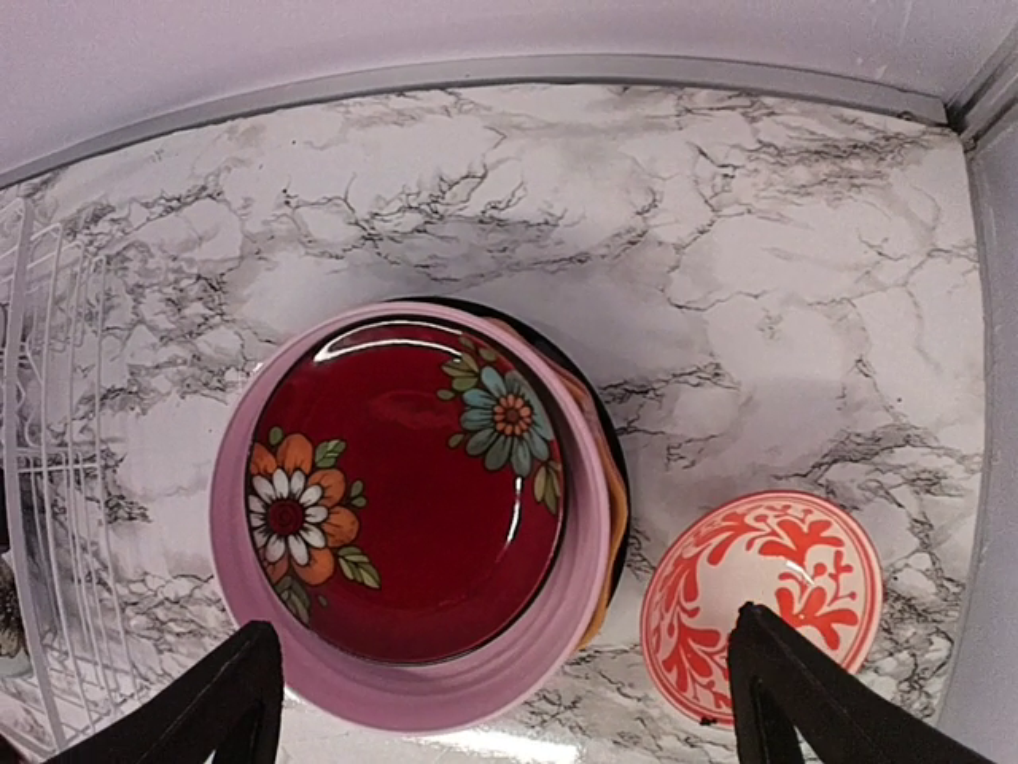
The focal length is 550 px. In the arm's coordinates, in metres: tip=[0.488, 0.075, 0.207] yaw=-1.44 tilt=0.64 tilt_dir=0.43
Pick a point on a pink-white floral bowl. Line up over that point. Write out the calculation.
Pink-white floral bowl: pixel (783, 549)
Spot straight below the gripper: (566, 548)
Error right in the image ≈ 0.107 m
Error up in the image ≈ -0.014 m
Image right, in the arm's axes = (cos(yaw), sin(yaw)) = (cos(-1.44), sin(-1.44)) = (0.130, -0.991)
Image up, in the arm's axes = (-sin(yaw), cos(yaw)) = (0.991, 0.130)
Move = error right * image right + error up * image up = 0.107 * (0.130, -0.991) + (-0.014) * (0.991, 0.130) = (0.000, -0.108) m
Goal = tip + move = (0.488, 0.075) + (0.000, -0.108) = (0.488, -0.033) m
Distance to move = sqrt(0.000^2 + (-0.108)^2) = 0.108 m
Lined up before moving (within 0.02 m)? 0.108 >= 0.02, so no
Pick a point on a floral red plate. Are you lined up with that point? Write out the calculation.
Floral red plate: pixel (404, 465)
Spot straight below the gripper: (566, 548)
Error right in the image ≈ -0.074 m
Error up in the image ≈ 0.033 m
Image right, in the arm's axes = (cos(yaw), sin(yaw)) = (cos(-1.44), sin(-1.44)) = (0.130, -0.991)
Image up, in the arm's axes = (-sin(yaw), cos(yaw)) = (0.991, 0.130)
Move = error right * image right + error up * image up = -0.074 * (0.130, -0.991) + 0.033 * (0.991, 0.130) = (0.023, 0.078) m
Goal = tip + move = (0.488, 0.075) + (0.023, 0.078) = (0.511, 0.153) m
Distance to move = sqrt(0.023^2 + 0.078^2) = 0.081 m
Lined up (within 0.02 m)? 0.081 >= 0.02, so no
